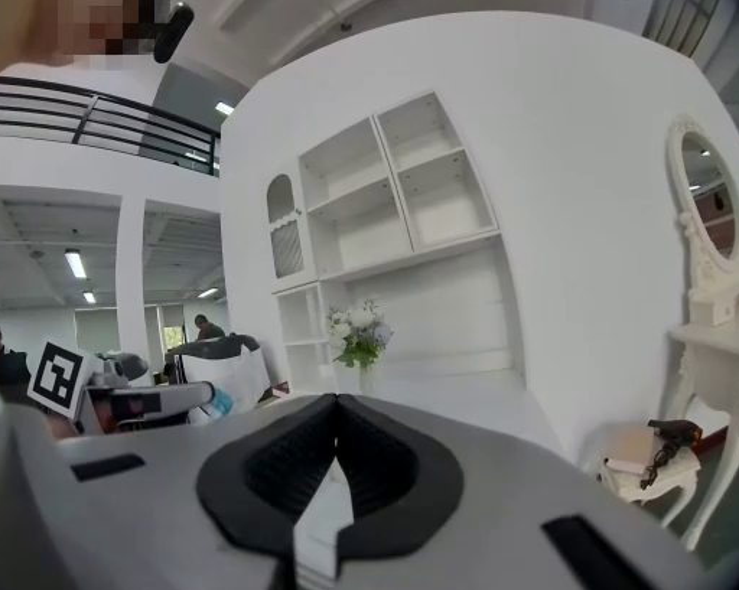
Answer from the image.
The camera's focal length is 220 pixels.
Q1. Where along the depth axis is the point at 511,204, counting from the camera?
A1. ~72.3 centimeters

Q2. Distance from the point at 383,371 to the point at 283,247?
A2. ~76.8 centimeters

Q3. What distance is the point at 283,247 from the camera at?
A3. ~95.4 centimeters

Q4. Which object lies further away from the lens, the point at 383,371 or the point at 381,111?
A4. The point at 383,371

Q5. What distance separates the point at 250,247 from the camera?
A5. ~153.9 centimeters

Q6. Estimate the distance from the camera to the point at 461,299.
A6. ~91.5 centimeters

